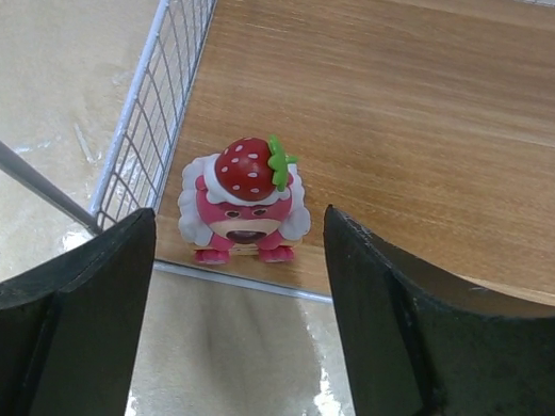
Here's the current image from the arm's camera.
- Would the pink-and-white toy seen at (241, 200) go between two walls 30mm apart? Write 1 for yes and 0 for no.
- 0
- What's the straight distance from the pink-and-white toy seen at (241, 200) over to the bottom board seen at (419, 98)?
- About 136mm.
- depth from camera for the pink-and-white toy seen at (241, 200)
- Roughly 142mm from the viewpoint.
